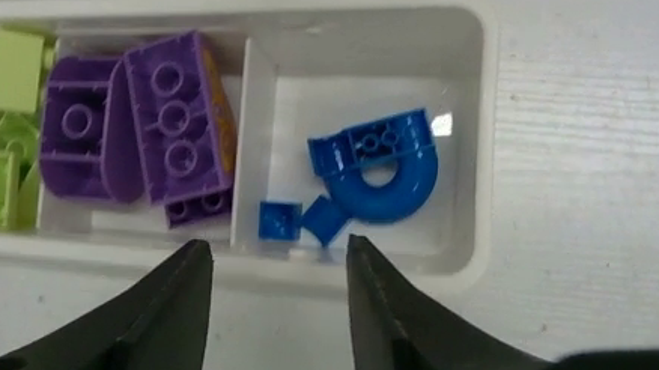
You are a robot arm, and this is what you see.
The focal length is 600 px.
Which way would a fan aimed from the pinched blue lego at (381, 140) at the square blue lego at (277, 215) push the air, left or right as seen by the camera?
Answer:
left
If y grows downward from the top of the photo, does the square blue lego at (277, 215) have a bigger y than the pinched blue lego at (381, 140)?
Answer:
yes
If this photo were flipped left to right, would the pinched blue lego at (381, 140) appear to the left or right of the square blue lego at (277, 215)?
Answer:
left
